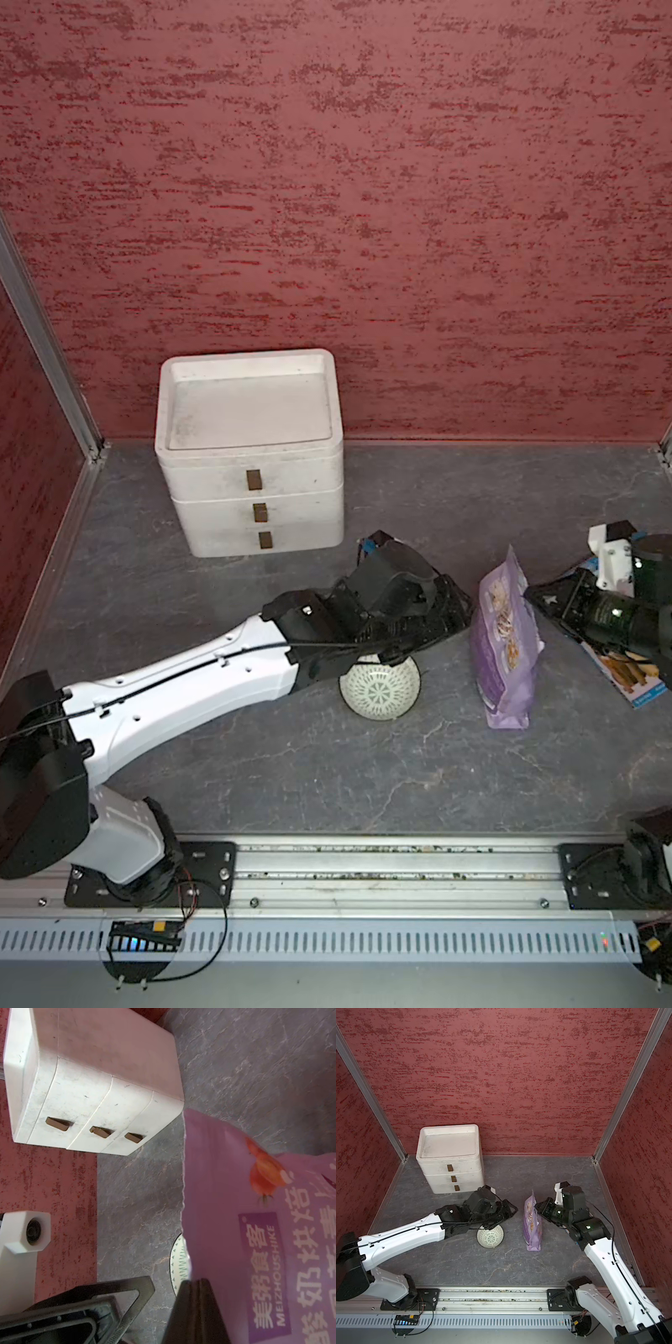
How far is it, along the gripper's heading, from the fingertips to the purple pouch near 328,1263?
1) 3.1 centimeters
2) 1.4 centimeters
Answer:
1
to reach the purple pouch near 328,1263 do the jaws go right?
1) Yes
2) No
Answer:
1
